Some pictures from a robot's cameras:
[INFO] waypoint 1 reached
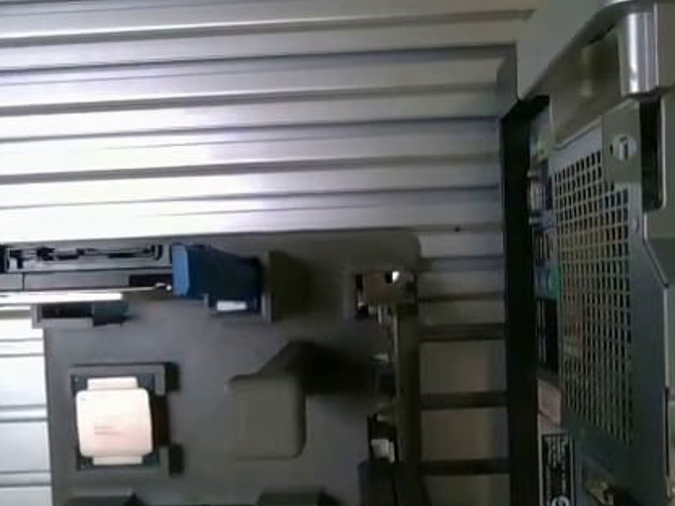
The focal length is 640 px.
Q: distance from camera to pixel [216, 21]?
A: It's about 15.0 inches away.
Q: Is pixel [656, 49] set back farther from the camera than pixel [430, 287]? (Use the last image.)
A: no
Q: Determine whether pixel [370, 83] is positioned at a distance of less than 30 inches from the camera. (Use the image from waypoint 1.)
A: yes
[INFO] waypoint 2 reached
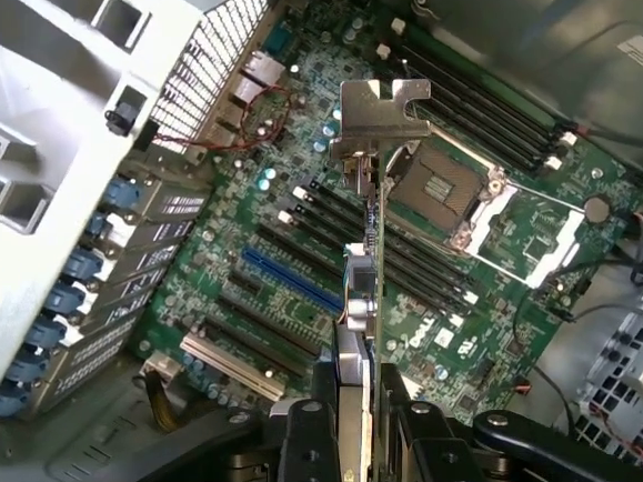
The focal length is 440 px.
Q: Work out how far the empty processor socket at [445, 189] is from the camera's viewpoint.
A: Somewhere near 13.0 inches.
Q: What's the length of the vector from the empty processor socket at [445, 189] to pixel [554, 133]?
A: Just about 3.4 inches.
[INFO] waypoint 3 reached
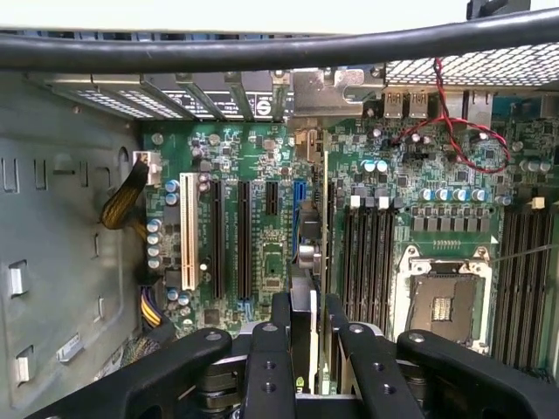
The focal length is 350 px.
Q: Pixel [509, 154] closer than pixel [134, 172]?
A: no
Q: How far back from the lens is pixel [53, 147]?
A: Close to 6.4 inches.
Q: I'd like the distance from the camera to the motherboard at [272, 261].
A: It's about 10.5 inches away.
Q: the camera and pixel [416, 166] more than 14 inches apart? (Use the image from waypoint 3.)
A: no
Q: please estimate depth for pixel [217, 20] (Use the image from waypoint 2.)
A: I'd estimate 8.8 inches.
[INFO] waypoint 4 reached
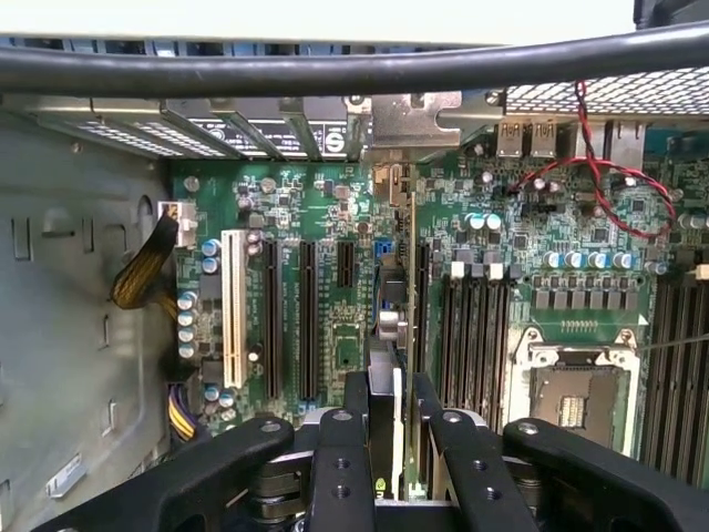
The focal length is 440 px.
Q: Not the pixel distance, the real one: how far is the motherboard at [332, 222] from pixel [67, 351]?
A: Around 5.5 inches, point to point.
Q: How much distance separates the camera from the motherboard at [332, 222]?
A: 9.6 inches, roughly.
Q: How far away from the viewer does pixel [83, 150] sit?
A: It's roughly 6.7 inches from the lens.
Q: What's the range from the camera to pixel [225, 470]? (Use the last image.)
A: Close to 3.5 inches.
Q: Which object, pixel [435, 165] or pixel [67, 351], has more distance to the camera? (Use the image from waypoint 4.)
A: My answer is pixel [435, 165].
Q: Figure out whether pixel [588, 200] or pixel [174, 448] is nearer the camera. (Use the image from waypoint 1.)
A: Pixel [588, 200] is nearer.
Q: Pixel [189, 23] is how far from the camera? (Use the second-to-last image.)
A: 3.9 inches.
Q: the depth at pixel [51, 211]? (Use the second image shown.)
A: I'd say 7.0 inches.
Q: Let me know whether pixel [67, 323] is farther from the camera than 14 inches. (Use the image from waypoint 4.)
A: no
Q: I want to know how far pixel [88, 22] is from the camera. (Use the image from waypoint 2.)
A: I'd estimate 13.2 inches.
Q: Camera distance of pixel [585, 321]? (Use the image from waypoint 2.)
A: Approximately 14.0 inches.
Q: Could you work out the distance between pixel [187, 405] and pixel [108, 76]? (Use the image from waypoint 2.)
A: It comes to 10.2 inches.
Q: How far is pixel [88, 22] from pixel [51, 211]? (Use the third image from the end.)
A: Roughly 9.0 inches in a straight line.
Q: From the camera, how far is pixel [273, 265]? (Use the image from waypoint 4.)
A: Its depth is about 9.4 inches.
